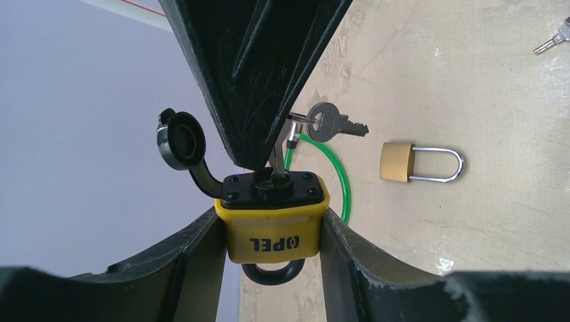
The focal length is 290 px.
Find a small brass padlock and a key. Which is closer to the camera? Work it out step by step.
Small brass padlock: at (398, 152), depth ≈ 41.3 cm
Key: at (551, 41), depth ≈ 30.2 cm
Comparison: 30.2 < 41.3
Closer: key
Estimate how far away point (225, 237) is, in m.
0.12
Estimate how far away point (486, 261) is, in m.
0.33
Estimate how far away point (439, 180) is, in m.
0.38
